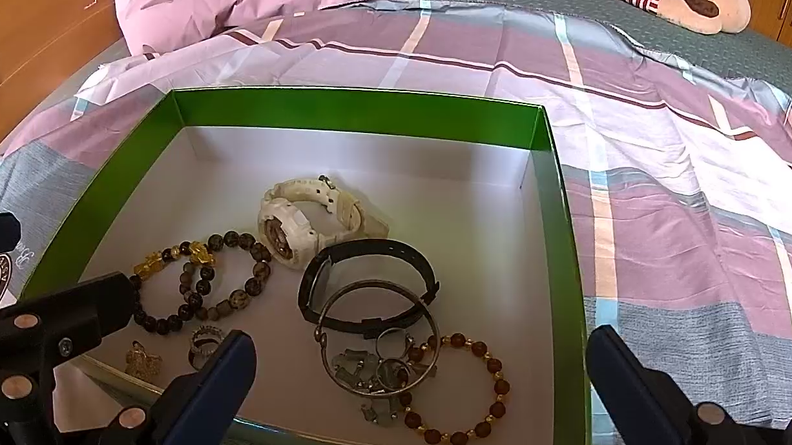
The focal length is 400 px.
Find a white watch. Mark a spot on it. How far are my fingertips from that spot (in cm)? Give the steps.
Where the fingertips would meet: pixel (426, 328), depth ~ 12.9 cm
White watch: pixel (287, 234), depth ~ 20.8 cm
Forward = object depth - fingertip depth = 20.8 - 12.9 = 7.9 cm
Right of the fingertips ~ -7.5 cm
Down from the fingertips ~ -2.8 cm
Total distance = sqrt(forward**2 + right**2 + down**2) = sqrt(7.9**2 + (-7.5)**2 + (-2.8)**2) = 11.2 cm
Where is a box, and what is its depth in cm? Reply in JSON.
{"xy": [463, 179], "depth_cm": 28.1}
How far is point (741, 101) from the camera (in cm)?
42.1
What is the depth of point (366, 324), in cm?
19.1
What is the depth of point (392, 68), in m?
0.411
